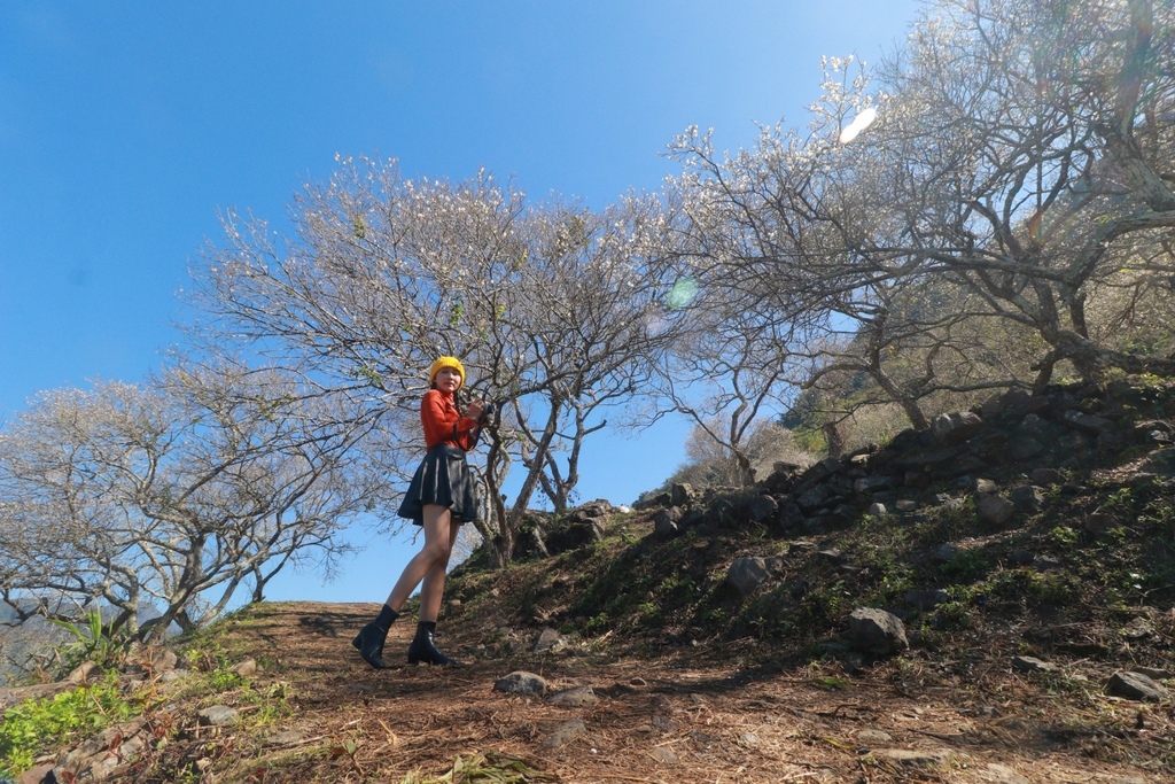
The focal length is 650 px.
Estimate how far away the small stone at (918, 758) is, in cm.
222.9
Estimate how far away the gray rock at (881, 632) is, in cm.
367.8
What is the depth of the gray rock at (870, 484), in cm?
610.9
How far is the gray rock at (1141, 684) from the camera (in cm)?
282.2
